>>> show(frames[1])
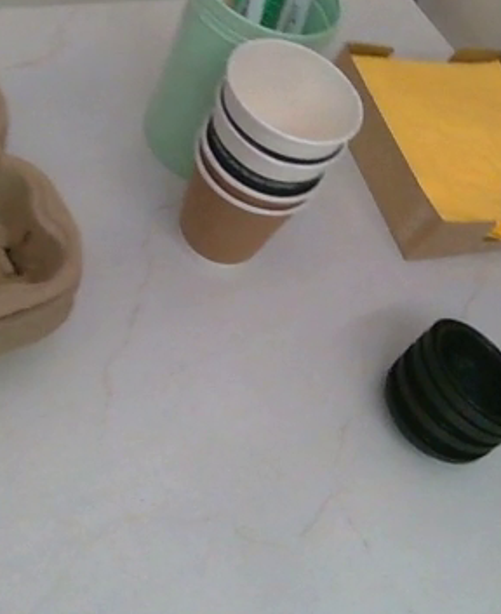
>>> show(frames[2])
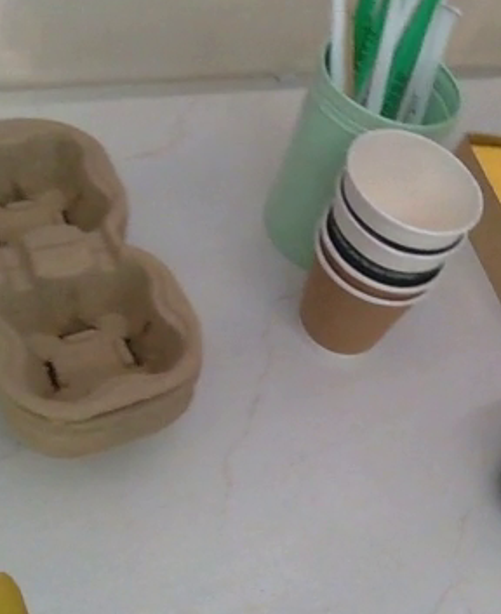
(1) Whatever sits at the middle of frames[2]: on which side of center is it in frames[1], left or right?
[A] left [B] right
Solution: A
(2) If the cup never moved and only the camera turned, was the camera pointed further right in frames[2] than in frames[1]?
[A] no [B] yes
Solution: A
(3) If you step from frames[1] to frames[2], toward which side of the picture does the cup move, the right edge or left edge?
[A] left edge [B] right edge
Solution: B
